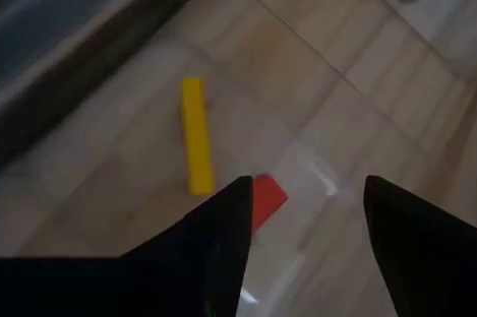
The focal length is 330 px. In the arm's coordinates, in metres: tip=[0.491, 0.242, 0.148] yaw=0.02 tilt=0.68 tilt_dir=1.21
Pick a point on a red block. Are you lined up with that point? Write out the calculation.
Red block: pixel (266, 200)
Where the gripper would land if lowered vertically: (244, 212)
Offset right in the picture ≈ 0.012 m
Offset up in the picture ≈ 0.008 m
Picture right, in the arm's axes = (cos(yaw), sin(yaw)) = (cos(0.02), sin(0.02)) = (1.000, 0.020)
Picture up, in the arm's axes = (-sin(yaw), cos(yaw)) = (-0.020, 1.000)
Move = offset right × picture right + offset up × picture up = 0.012 × (1.000, 0.020) + 0.008 × (-0.020, 1.000) = (0.012, 0.008) m
New position = tip + move = (0.491, 0.242) + (0.012, 0.008) = (0.503, 0.250) m
Length of the move = √(0.012² + 0.008²) = 0.014 m
Lined up (within 0.02 m)? 0.014 < 0.02, so yes
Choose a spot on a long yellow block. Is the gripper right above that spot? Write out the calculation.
Long yellow block: pixel (194, 134)
Where the gripper would land if lowered vertically: (244, 212)
Offset right in the picture ≈ -0.038 m
Offset up in the picture ≈ 0.047 m
Picture right, in the arm's axes = (cos(yaw), sin(yaw)) = (cos(0.02), sin(0.02)) = (1.000, 0.020)
Picture up, in the arm's axes = (-sin(yaw), cos(yaw)) = (-0.020, 1.000)
Move = offset right × picture right + offset up × picture up = -0.038 × (1.000, 0.020) + 0.047 × (-0.020, 1.000) = (-0.039, 0.046) m
New position = tip + move = (0.491, 0.242) + (-0.039, 0.046) = (0.452, 0.288) m
Length of the move = √((-0.039)² + 0.046²) = 0.060 m
Lined up (within 0.02 m)? 0.060 ≥ 0.02, so no
